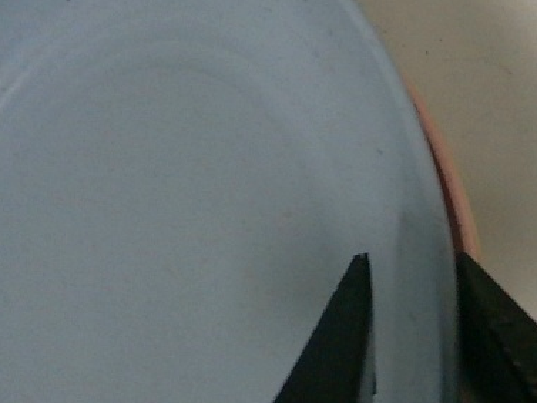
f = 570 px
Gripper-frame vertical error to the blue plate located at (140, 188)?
down: 23 mm
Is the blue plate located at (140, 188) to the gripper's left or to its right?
left
